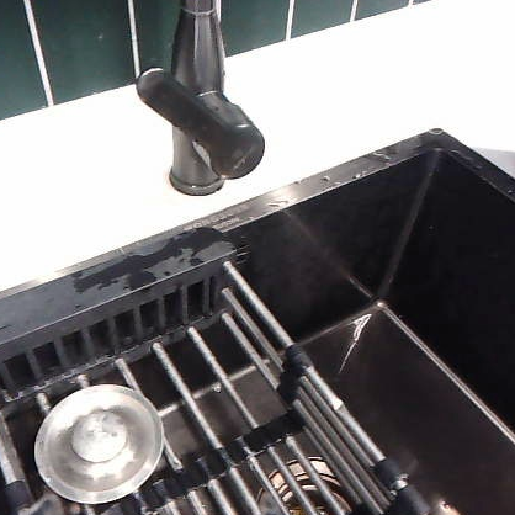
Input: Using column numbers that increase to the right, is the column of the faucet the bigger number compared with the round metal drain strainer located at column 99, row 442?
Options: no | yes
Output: yes
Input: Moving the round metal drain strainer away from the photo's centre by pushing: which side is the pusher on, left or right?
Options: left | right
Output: right
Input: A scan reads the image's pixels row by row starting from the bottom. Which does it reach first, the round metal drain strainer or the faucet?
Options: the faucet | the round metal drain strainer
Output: the round metal drain strainer
